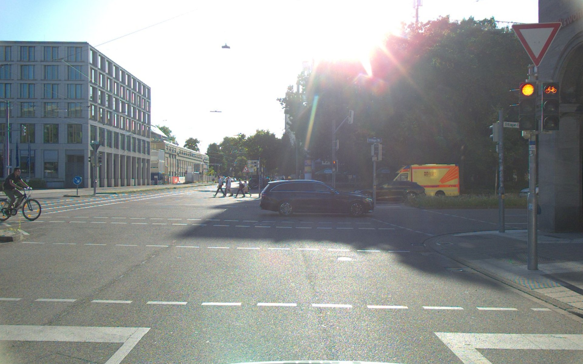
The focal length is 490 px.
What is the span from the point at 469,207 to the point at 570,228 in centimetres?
1052

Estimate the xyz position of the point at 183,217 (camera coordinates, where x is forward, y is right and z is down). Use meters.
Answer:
(19.14, -4.39, 1.42)

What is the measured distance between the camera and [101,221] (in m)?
16.9

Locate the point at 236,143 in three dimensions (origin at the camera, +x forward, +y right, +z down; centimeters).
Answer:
(7882, -967, -544)

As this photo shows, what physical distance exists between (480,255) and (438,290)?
3653mm

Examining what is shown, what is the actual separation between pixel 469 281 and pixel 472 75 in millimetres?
37342

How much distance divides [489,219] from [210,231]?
11.0 metres

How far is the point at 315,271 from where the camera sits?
340 inches

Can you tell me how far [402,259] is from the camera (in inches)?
399

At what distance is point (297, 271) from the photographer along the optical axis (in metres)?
8.48

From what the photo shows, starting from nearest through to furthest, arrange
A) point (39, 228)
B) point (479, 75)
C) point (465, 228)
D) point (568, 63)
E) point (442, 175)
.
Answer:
point (568, 63)
point (39, 228)
point (465, 228)
point (442, 175)
point (479, 75)

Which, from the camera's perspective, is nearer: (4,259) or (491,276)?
(491,276)

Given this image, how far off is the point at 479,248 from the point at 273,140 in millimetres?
66718

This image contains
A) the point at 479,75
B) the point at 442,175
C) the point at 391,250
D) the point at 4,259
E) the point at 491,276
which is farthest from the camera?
the point at 479,75

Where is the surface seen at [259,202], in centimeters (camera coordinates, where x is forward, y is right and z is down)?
(2033, -154, 91)

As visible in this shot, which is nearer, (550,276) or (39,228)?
(550,276)

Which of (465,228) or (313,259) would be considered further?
(465,228)

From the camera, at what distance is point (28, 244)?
11.0 meters

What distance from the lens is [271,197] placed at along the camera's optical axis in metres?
20.4

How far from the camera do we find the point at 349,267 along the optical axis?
917 centimetres

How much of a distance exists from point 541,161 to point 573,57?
2972 mm

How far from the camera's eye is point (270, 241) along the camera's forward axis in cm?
1240

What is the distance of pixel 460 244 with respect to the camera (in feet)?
39.7
